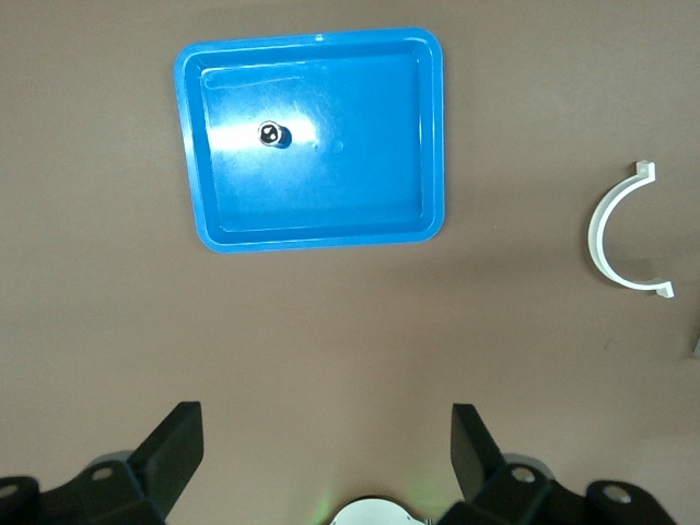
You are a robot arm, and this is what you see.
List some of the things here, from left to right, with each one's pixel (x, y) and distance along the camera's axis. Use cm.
- small metal nut: [270, 133]; 52.0 cm
- blue plastic tray: [336, 139]; 56.6 cm
- white curved plastic part: [645, 170]; 55.7 cm

